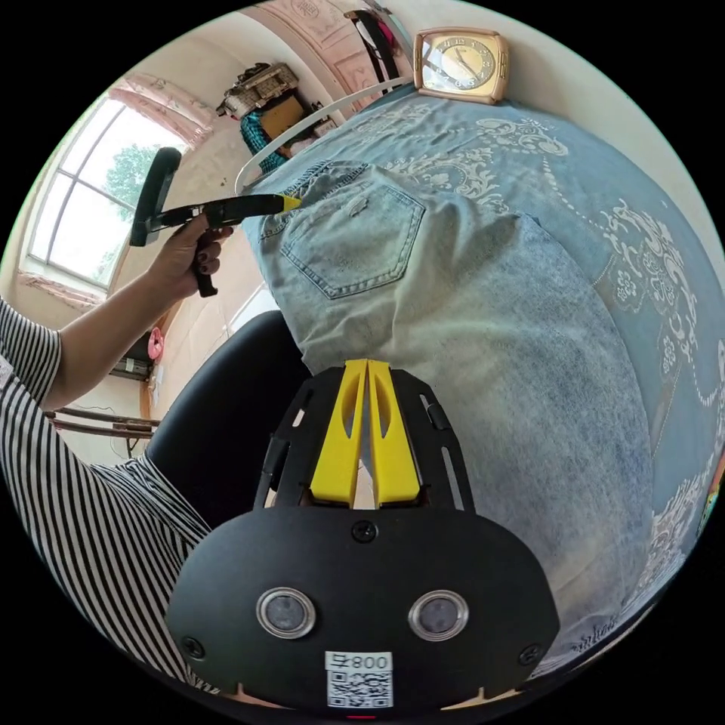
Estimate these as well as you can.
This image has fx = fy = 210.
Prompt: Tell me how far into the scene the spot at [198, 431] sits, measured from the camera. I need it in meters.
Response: The depth is 0.250 meters.

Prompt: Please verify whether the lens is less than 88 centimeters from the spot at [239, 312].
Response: no

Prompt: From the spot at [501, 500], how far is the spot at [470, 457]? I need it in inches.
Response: Best guess: 2.3 inches.

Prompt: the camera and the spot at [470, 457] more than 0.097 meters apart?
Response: yes

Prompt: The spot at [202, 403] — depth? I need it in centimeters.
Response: It's 26.4 centimeters away.

